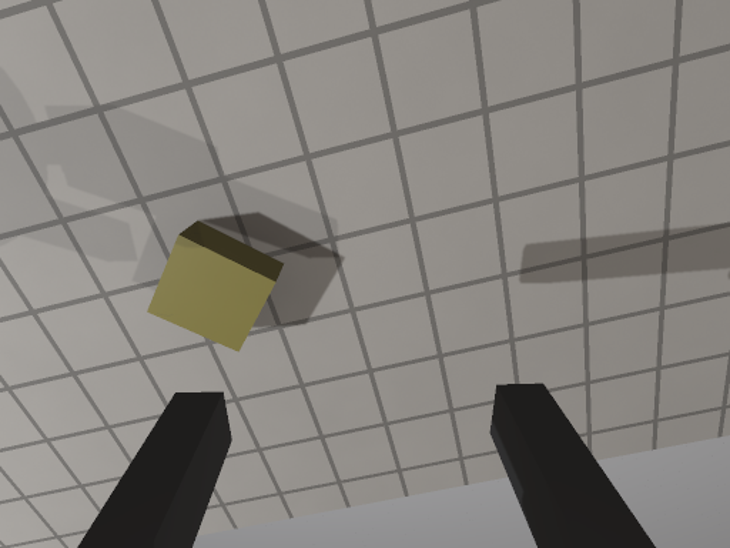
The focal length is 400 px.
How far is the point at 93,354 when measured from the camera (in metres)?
0.189

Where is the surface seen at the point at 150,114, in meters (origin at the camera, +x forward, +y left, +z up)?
(0.148, 0.080, 0.059)

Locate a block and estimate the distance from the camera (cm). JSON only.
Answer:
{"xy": [214, 286], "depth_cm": 15.5}

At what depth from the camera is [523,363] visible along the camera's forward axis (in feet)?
0.642

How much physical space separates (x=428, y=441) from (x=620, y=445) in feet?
0.348

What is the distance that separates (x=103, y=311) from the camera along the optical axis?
18.0 centimetres

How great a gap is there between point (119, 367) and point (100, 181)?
3.51 inches

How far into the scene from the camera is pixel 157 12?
13.6 cm

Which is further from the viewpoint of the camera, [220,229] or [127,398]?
[127,398]

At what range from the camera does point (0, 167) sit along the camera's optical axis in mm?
155

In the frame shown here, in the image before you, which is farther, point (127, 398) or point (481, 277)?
point (127, 398)

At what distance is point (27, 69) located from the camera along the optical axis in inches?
5.58

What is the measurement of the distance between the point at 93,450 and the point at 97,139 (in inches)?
6.40

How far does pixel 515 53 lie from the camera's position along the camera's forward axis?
0.143 meters

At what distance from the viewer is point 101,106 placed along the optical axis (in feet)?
0.482

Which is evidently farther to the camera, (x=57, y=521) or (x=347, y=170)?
(x=57, y=521)

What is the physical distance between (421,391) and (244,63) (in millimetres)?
163

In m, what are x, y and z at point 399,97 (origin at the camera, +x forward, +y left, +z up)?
(0.148, -0.013, 0.065)
